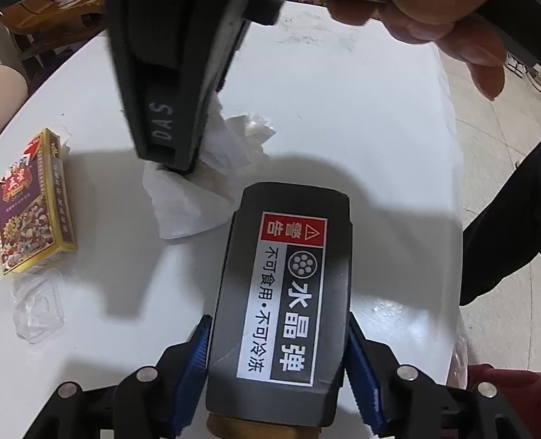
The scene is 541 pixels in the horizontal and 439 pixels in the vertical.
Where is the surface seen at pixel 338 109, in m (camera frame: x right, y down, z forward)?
(0.049, -0.083, 0.194)

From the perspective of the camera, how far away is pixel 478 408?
0.155ft

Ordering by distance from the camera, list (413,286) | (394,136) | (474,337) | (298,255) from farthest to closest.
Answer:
1. (474,337)
2. (394,136)
3. (413,286)
4. (298,255)

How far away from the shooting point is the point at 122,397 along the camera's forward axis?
5.7 centimetres

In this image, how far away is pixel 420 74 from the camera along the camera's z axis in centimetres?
23.1

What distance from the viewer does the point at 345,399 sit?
0.352ft

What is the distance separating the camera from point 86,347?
0.383 ft

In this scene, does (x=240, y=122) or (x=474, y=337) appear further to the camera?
(x=474, y=337)

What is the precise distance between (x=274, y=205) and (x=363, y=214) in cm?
6.0

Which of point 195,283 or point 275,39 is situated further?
point 275,39

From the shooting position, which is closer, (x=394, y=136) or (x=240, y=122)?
(x=240, y=122)

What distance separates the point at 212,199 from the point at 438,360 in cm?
14.3

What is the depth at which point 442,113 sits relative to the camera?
0.204 metres

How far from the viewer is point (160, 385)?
0.067 m

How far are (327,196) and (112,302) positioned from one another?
0.122 metres

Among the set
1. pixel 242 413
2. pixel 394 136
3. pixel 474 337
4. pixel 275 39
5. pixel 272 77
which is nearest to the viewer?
pixel 242 413

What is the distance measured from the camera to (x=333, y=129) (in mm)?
183

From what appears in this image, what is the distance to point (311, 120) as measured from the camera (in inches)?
7.36

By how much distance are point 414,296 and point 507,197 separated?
366 mm

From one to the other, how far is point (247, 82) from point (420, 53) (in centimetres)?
21.4

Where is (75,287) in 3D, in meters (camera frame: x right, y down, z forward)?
(-0.114, 0.036, 0.133)

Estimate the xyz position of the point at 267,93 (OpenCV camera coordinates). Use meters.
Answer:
(-0.003, -0.097, 0.201)

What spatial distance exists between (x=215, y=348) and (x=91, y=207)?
129 millimetres
